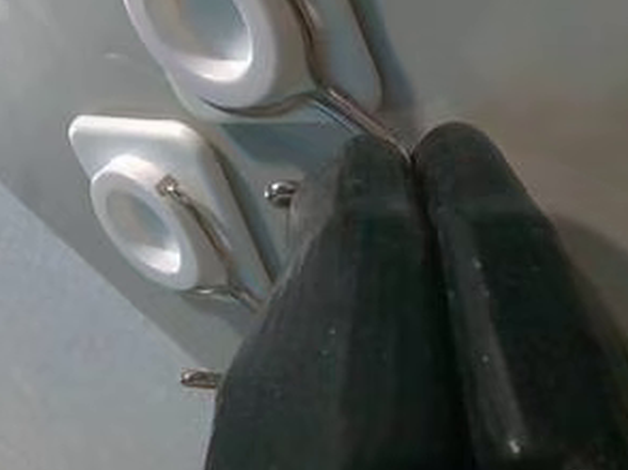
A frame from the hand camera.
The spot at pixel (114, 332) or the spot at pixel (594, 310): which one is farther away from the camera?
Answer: The spot at pixel (114, 332).
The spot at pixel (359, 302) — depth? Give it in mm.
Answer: 67 millimetres.
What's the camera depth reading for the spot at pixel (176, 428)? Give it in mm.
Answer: 253 millimetres.
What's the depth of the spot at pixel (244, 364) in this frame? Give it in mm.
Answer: 69 millimetres.
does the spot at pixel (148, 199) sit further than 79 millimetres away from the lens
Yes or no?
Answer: Yes.
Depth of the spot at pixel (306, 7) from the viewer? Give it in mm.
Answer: 110 millimetres.
